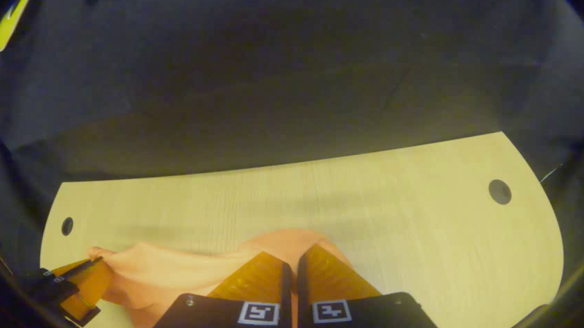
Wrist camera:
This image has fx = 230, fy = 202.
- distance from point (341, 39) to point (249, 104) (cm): 12.4
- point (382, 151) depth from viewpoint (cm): 36.4
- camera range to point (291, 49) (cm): 17.5
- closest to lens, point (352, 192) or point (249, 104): point (249, 104)
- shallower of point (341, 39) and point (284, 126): point (341, 39)
